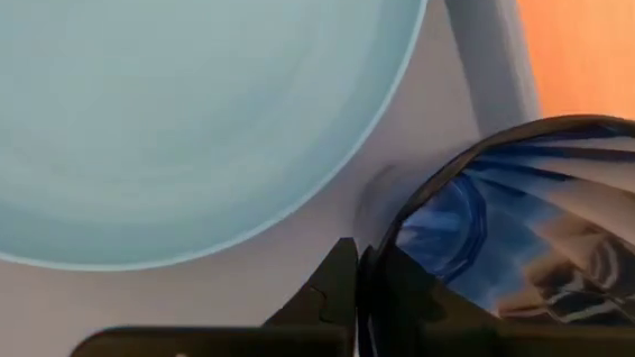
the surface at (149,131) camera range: 0.166 m
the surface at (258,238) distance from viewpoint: 0.186 m
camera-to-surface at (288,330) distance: 0.035 m
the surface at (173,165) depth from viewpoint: 0.169 m
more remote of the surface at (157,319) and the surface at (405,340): The surface at (157,319)
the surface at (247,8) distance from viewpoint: 0.165 m
